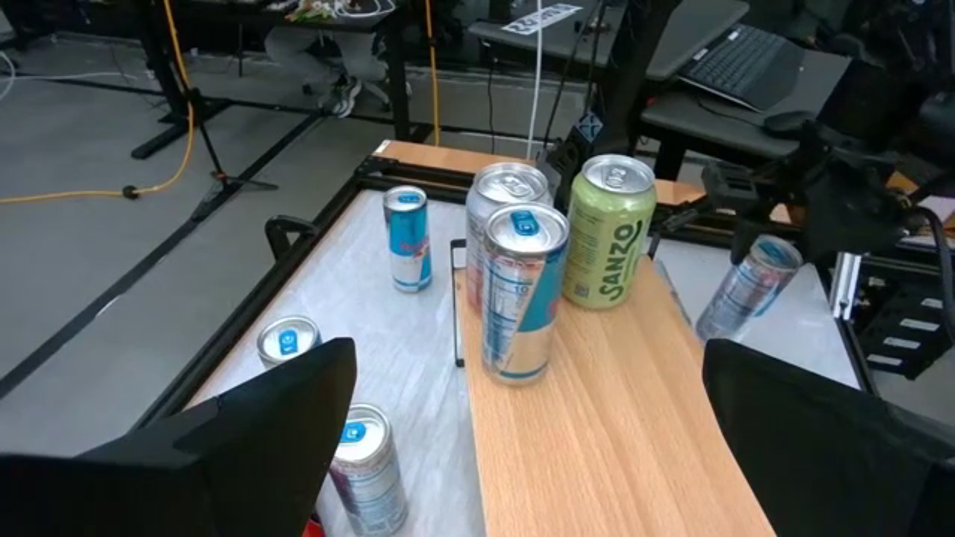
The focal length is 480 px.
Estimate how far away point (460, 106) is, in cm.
294.8
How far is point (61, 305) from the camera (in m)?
1.766
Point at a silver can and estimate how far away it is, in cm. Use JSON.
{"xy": [366, 475], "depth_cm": 34.8}
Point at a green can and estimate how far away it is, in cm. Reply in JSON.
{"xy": [615, 188], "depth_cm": 35.5}
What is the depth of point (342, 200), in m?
0.782
